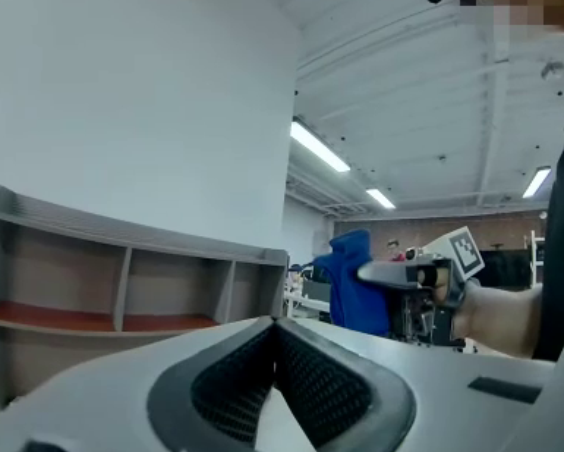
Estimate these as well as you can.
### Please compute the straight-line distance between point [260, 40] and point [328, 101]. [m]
about 1.342 metres

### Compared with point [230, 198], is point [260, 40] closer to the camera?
no

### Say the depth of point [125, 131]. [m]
about 0.537 metres

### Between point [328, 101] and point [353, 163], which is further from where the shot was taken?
point [353, 163]

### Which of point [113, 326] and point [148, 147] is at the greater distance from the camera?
point [148, 147]

